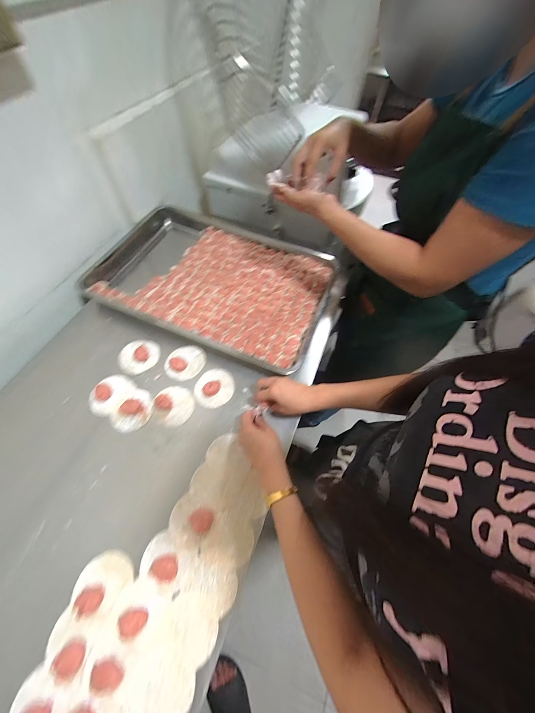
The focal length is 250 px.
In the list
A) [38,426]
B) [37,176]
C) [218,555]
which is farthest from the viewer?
[37,176]

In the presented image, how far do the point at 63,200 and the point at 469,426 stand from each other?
0.88 m

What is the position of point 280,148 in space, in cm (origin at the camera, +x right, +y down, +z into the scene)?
(3.5, -55.5, 65.5)

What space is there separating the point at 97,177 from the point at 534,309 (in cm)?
187.4

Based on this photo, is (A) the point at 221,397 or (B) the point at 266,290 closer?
(A) the point at 221,397

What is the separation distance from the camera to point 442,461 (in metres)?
0.18

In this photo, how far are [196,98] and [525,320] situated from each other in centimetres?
172.1

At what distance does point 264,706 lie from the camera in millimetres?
855

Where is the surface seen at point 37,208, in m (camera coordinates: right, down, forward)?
(-0.546, -0.353, 0.585)

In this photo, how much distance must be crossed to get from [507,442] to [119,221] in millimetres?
877

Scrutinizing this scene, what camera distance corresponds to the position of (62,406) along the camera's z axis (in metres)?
0.49

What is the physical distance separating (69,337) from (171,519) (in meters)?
0.47

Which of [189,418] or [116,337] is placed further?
[116,337]

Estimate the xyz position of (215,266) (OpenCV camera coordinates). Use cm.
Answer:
(-14.2, -24.7, 67.7)

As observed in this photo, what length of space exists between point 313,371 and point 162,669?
53.9cm

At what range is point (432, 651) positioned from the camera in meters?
0.13

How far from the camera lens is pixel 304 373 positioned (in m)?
0.60

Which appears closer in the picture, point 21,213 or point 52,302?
point 21,213

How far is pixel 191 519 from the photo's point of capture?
42.4cm

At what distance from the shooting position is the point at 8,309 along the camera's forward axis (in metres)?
0.63

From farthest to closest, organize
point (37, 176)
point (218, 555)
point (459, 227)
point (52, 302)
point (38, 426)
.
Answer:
point (52, 302)
point (37, 176)
point (38, 426)
point (218, 555)
point (459, 227)

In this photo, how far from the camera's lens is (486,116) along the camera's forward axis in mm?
338

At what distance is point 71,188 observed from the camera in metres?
0.59
